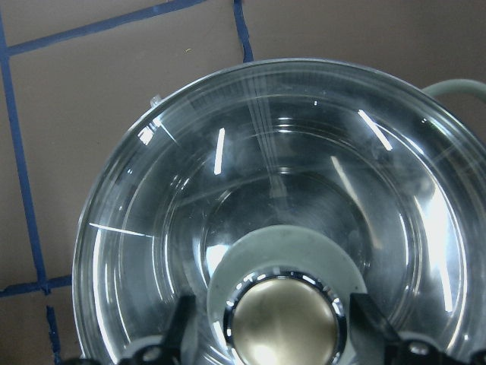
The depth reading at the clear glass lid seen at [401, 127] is twenty centimetres.
